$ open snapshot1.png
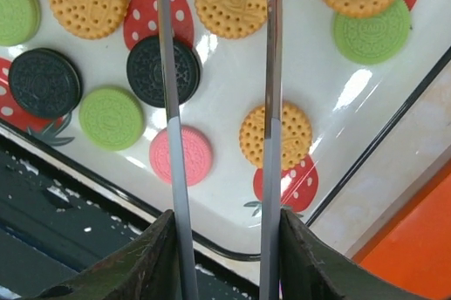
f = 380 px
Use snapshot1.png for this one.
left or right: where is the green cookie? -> left
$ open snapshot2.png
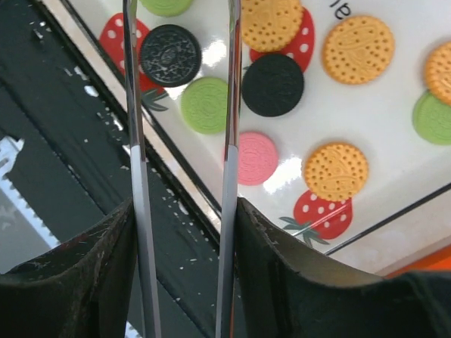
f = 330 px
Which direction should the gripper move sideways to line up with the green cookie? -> right
